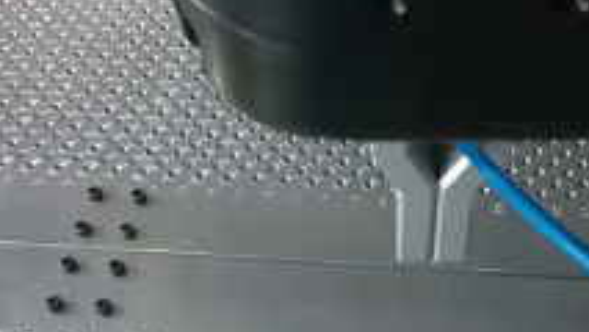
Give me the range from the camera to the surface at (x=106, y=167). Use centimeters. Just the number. 61.0
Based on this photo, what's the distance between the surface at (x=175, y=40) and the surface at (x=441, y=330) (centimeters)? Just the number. 34.0
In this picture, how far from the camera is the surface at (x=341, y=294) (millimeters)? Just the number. 525
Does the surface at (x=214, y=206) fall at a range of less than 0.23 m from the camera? no
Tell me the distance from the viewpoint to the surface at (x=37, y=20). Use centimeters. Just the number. 72.6
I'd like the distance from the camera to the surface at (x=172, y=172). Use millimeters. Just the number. 603
